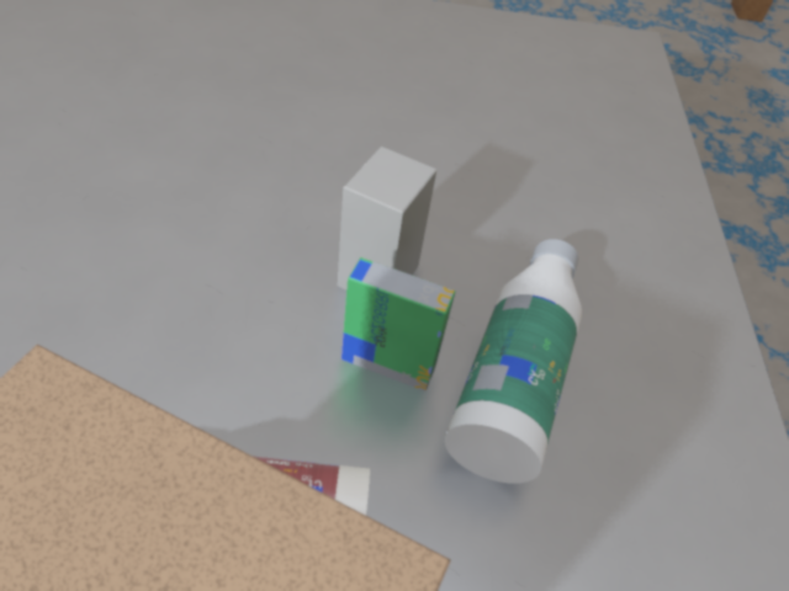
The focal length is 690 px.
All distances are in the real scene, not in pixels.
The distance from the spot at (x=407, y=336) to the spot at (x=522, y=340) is 2.5 in.
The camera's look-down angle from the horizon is 50°.
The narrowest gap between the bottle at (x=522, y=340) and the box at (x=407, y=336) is 0.8 in.
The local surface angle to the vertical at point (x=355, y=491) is 87°.
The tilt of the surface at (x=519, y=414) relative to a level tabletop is 13°.
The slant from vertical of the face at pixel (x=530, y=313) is 78°.
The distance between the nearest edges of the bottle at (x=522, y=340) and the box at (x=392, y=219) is 2.4 in.
